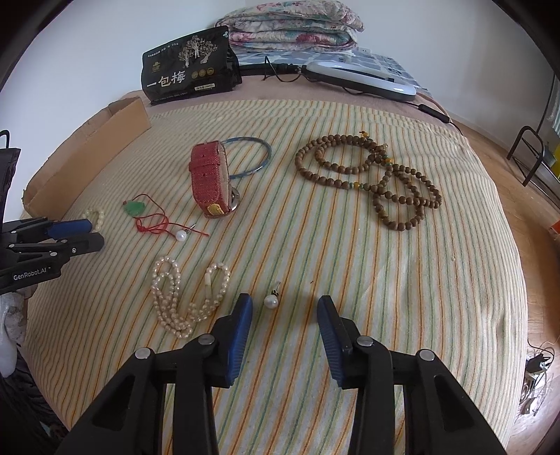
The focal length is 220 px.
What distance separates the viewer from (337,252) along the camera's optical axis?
0.14 metres

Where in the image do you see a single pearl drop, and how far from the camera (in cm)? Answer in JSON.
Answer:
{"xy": [271, 300], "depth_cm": 12.4}

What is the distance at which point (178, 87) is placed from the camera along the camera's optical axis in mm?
338

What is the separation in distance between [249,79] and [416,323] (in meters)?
0.54

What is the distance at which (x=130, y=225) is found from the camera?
0.17 meters

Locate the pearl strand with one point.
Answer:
[174,318]

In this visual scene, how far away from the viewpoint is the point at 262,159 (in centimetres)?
19.8

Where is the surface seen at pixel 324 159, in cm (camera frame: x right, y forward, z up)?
(3.9, 18.5, 7.7)

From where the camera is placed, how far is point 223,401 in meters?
0.10

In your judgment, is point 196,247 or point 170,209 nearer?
point 196,247

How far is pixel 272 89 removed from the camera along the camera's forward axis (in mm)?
334

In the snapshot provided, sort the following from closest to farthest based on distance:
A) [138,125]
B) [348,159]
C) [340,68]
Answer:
[348,159] < [138,125] < [340,68]

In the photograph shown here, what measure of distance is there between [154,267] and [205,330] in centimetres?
6.3

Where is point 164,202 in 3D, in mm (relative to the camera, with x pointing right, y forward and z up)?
(-109, 177, 38)

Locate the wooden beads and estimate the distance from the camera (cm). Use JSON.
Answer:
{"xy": [370, 182], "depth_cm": 17.7}

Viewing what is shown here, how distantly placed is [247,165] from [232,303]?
130mm

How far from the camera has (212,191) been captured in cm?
12.9

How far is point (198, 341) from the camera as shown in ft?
0.23

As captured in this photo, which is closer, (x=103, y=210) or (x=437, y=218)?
(x=437, y=218)

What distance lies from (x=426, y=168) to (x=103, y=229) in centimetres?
35.1
